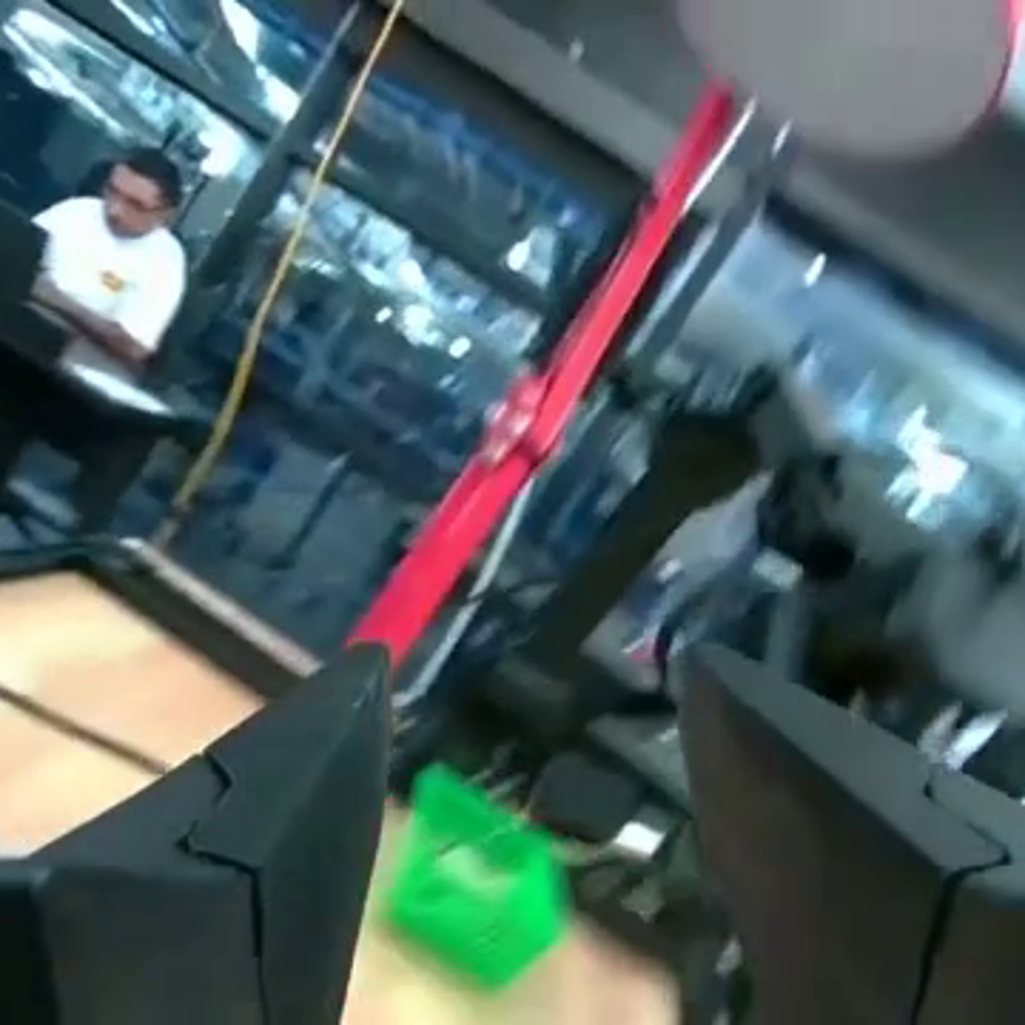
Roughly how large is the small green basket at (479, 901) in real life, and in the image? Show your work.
True size: about 11.5 cm
Opposite edges: (405, 837), (556, 940)
Size in the image = sqrt((556 - 405)^2 + (940 - 837)^2) = 183 px
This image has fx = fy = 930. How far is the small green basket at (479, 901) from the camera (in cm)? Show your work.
Distance from the camera = focal length * true size / size in the image = 930 * 11.5 / 183 = 58.4 cm
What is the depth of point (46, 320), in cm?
210.6
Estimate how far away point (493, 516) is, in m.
0.36
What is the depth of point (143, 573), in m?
0.86
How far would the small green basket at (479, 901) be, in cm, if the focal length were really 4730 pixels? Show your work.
Distance from the camera = focal length * true size / size in the image = 4730 * 11.5 / 183 = 297.2 cm
